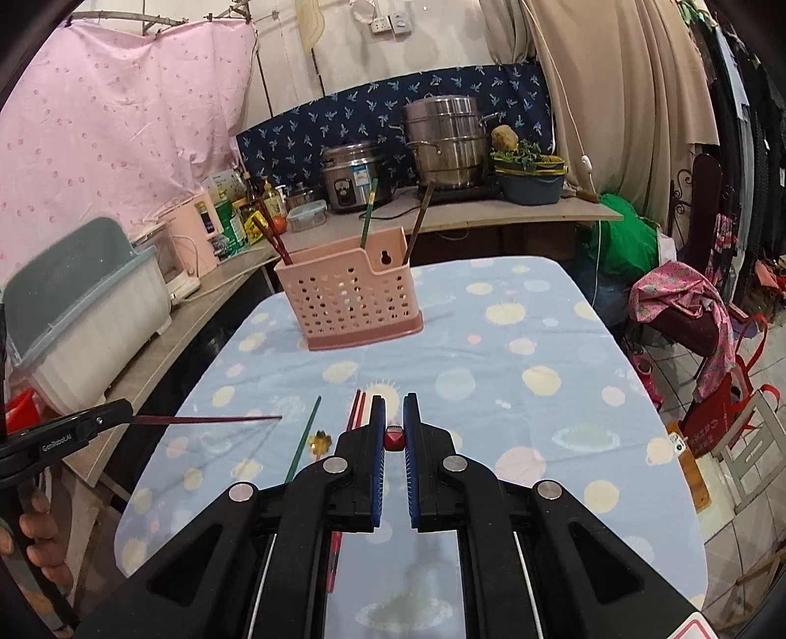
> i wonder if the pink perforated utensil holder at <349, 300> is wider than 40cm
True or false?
False
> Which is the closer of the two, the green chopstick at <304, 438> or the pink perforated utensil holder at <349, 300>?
The green chopstick
